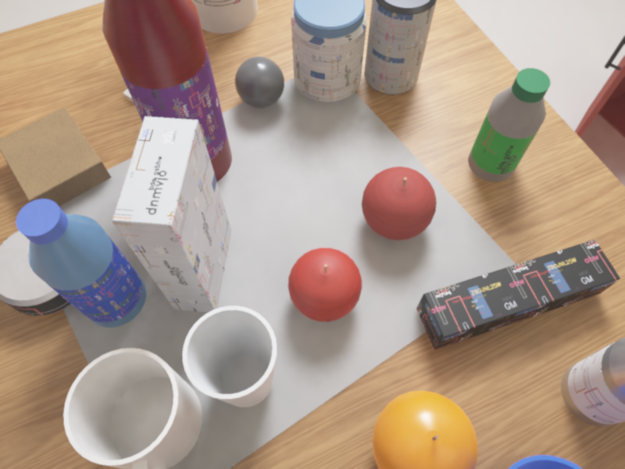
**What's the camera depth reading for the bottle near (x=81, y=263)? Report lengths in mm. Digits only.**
387

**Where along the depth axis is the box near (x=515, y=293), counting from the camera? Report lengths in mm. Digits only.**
457

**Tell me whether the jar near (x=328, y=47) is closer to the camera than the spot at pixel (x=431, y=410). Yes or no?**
no

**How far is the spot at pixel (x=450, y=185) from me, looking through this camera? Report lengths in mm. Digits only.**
559

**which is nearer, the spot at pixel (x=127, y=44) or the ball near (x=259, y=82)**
spot at pixel (x=127, y=44)

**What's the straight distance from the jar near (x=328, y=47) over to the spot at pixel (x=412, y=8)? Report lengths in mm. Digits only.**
91

